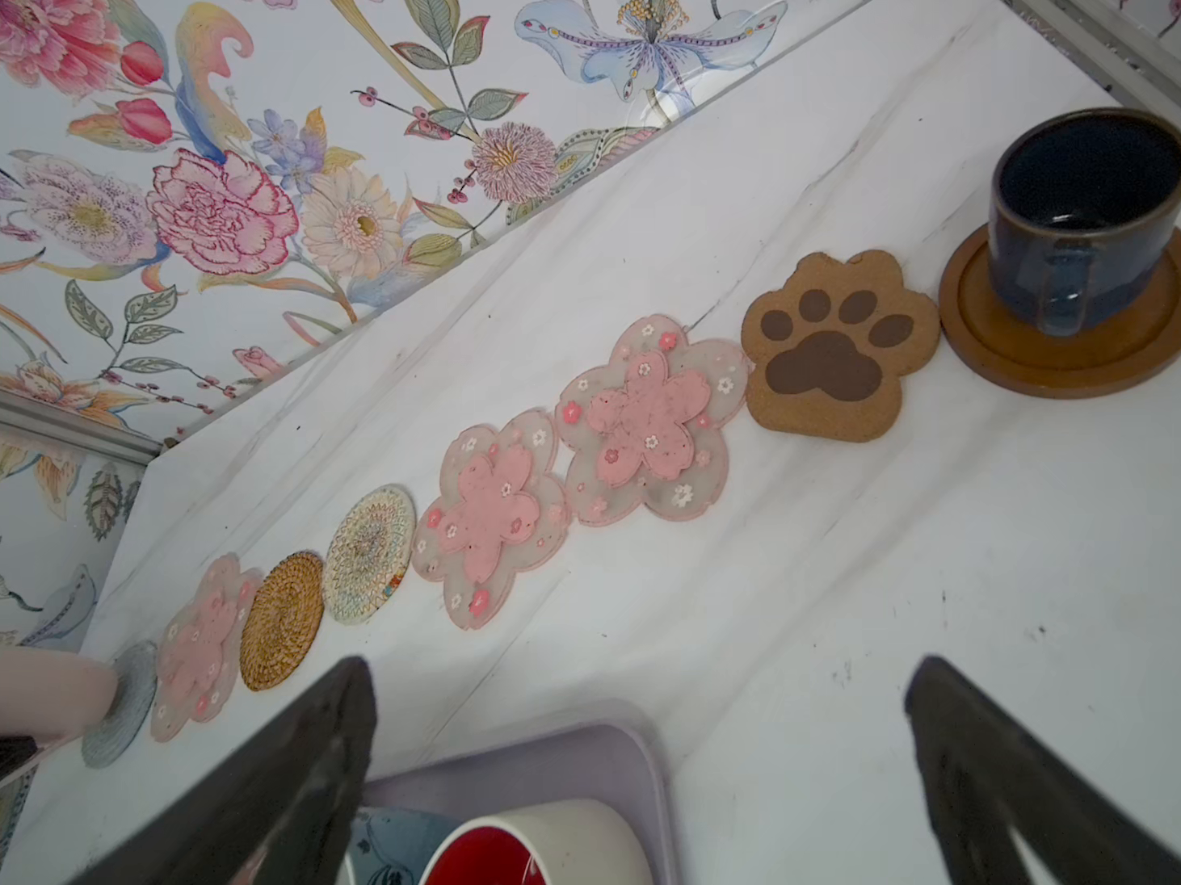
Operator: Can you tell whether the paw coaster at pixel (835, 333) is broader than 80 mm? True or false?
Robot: True
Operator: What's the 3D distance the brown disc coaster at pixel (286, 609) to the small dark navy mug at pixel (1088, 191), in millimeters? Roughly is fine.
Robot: 635 mm
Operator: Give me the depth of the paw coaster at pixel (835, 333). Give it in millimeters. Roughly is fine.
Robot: 334 mm
